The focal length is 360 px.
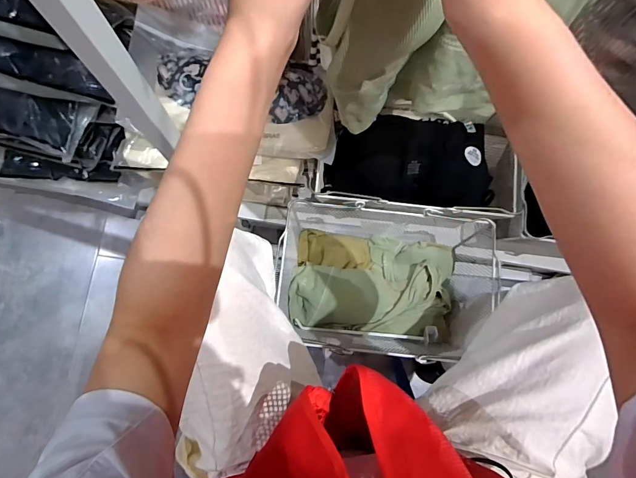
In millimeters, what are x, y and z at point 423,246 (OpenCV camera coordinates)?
(199, 16, 691)

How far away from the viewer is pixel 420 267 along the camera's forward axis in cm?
65.2

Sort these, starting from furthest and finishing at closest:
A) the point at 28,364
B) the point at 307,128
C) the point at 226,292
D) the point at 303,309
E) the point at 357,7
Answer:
1. the point at 28,364
2. the point at 303,309
3. the point at 307,128
4. the point at 226,292
5. the point at 357,7

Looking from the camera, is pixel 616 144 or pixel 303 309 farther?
pixel 303 309

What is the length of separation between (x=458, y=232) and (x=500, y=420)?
1.465ft

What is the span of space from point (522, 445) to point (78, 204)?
94.5 centimetres

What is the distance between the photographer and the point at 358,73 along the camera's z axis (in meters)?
0.370

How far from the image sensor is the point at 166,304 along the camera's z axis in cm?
24.9

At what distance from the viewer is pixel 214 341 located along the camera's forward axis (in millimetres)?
366

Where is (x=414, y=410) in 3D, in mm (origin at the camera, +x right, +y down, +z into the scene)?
(75, 134, 274)

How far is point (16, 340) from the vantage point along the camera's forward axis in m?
0.761

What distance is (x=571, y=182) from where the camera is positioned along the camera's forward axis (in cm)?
22.1

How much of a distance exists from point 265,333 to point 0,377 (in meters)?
0.748

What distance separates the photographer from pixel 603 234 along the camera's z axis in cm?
21.6

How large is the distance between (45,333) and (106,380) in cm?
76.7

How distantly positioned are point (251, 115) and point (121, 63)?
0.148 metres

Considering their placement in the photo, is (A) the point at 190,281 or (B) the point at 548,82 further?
(A) the point at 190,281

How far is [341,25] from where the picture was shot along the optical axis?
0.306 m

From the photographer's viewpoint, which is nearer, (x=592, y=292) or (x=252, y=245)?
(x=592, y=292)

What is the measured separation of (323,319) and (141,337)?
0.427m

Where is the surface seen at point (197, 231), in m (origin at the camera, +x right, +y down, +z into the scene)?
(-0.085, -0.004, 0.248)

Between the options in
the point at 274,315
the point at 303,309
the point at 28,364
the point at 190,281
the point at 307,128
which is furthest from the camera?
the point at 28,364

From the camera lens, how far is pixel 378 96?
42.0cm
